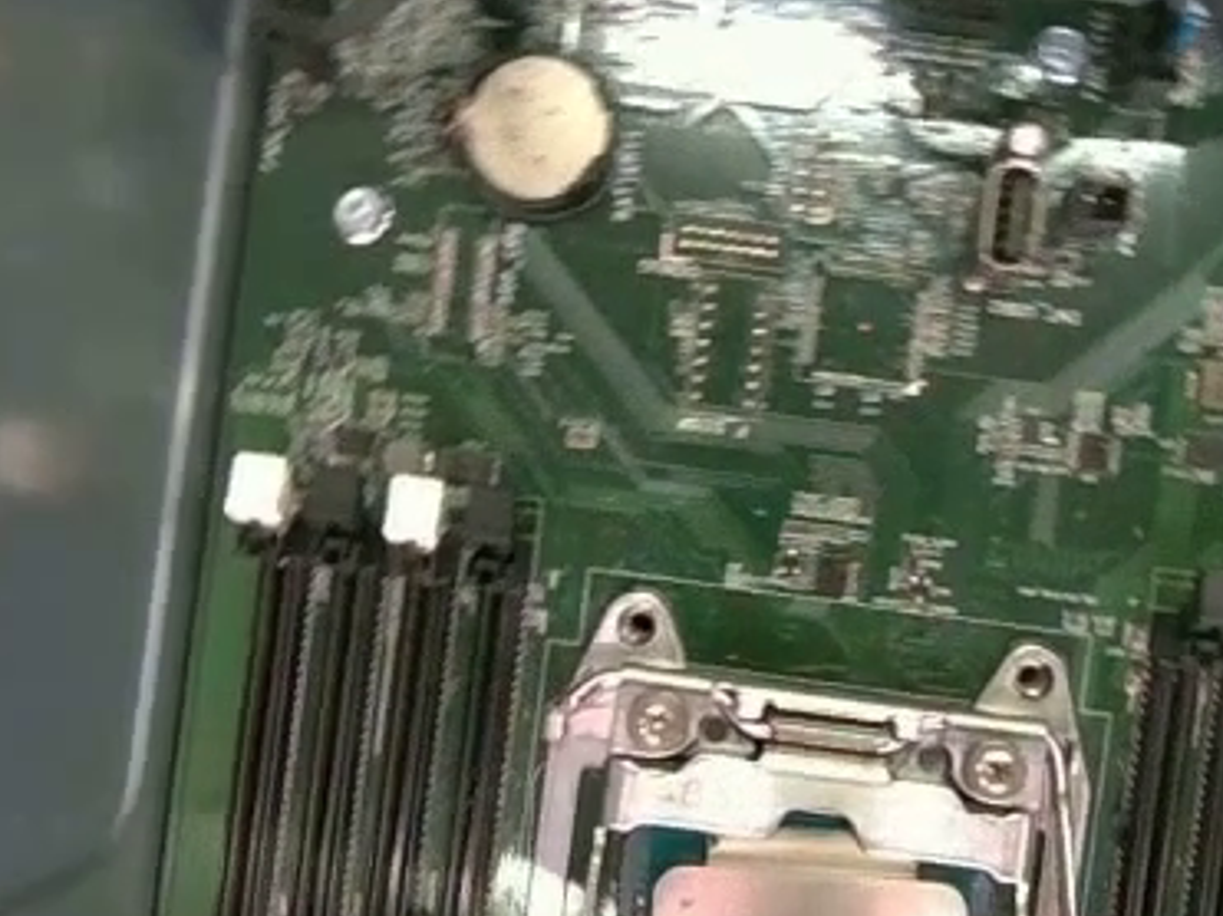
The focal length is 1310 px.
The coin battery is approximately 0.020 metres in width.
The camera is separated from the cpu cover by 0.182 metres.
